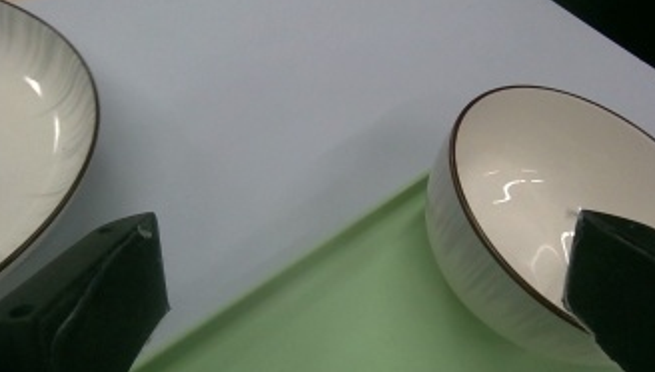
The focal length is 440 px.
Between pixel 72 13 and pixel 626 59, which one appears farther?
pixel 626 59

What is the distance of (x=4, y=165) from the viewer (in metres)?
0.179

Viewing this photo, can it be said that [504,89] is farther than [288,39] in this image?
No

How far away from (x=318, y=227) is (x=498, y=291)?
8.9 cm

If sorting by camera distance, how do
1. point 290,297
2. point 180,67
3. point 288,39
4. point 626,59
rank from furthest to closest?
point 626,59 > point 288,39 > point 180,67 > point 290,297

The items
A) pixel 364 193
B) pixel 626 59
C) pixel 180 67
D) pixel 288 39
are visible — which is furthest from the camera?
pixel 626 59

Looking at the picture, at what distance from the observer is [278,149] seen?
226 millimetres

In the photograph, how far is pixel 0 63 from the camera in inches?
7.91

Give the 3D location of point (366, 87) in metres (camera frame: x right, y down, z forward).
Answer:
(0.024, -0.061, 0.269)

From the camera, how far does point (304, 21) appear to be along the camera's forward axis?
0.294 meters

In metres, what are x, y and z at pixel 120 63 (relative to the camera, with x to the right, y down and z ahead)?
(-0.112, -0.067, 0.235)

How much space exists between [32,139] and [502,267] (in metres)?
0.196

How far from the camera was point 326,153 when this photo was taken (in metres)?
0.232

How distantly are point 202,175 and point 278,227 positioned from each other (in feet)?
0.147

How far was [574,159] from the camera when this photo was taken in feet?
0.676

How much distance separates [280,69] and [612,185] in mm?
184

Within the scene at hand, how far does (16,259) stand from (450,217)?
0.144 m

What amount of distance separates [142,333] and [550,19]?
0.408m

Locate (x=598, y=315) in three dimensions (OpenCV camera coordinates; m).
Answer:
(0.052, 0.025, 0.082)

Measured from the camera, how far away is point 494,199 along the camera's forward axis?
21.6cm

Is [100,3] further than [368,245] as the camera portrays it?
Yes

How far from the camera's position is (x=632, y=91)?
0.337 metres

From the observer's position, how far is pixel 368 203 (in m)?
0.219
